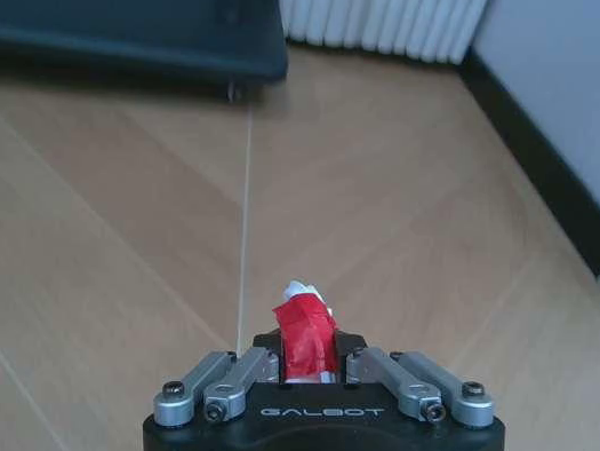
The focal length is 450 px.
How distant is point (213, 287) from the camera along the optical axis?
432 mm

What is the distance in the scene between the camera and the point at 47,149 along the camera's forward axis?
1.741 feet

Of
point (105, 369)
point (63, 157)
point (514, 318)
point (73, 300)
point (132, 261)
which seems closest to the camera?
point (105, 369)

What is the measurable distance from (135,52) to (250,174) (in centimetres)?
21.8

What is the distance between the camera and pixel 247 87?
2.406 feet

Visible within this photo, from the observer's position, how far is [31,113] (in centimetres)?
57.3

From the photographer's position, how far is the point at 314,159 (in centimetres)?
62.6

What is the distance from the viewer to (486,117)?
832 millimetres

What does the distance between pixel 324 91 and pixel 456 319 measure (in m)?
0.47

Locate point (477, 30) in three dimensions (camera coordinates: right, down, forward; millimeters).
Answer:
(342, -377, 886)

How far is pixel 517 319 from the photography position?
1.584 ft

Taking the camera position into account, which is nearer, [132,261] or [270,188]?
[132,261]

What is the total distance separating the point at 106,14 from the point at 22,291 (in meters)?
0.44

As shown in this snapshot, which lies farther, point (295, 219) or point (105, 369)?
point (295, 219)

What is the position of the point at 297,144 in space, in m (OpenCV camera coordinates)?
(-0.004, -0.114, 0.644)

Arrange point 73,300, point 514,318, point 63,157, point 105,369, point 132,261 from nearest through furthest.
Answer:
point 105,369
point 73,300
point 132,261
point 514,318
point 63,157

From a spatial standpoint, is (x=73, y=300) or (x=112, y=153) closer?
(x=73, y=300)

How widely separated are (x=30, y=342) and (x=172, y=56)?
15.57 inches

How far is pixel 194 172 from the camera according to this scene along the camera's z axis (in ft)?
1.82

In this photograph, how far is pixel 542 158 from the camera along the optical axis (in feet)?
2.23

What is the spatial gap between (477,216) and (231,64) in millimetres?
386

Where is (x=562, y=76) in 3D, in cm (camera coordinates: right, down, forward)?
(38.2, -21.7, 66.7)

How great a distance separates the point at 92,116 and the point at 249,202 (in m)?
0.26
